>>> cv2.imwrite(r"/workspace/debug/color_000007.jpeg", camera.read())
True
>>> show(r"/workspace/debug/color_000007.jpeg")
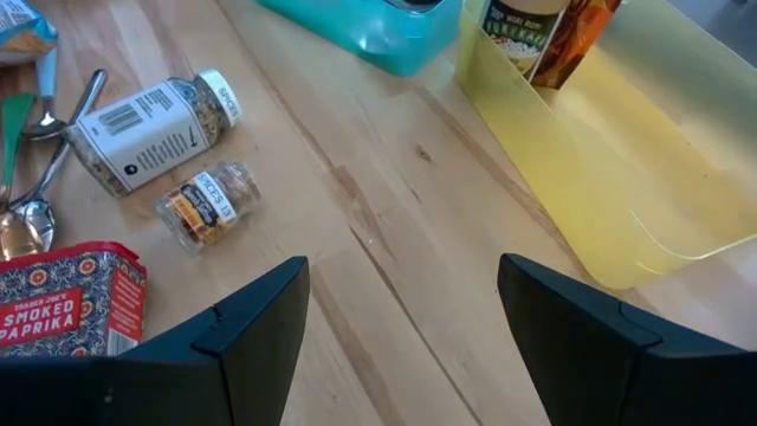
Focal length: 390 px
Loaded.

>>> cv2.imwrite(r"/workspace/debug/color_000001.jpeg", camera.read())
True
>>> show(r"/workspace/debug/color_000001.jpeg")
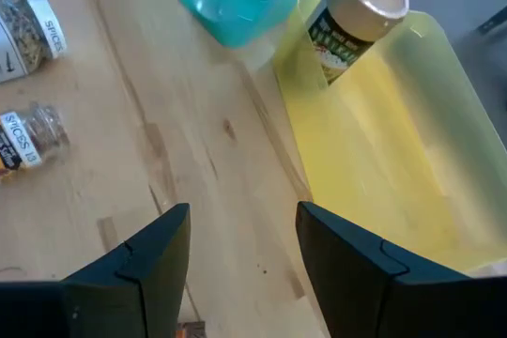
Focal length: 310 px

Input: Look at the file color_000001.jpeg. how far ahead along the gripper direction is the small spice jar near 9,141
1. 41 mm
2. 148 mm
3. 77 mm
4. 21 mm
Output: 3. 77 mm
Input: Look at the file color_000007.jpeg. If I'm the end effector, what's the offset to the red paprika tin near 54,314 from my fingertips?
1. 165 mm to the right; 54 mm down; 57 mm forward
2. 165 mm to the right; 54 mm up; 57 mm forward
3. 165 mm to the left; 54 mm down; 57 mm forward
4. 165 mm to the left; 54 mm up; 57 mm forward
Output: 3. 165 mm to the left; 54 mm down; 57 mm forward
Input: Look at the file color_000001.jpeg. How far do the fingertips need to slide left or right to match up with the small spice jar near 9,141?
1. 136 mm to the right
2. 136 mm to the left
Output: 2. 136 mm to the left
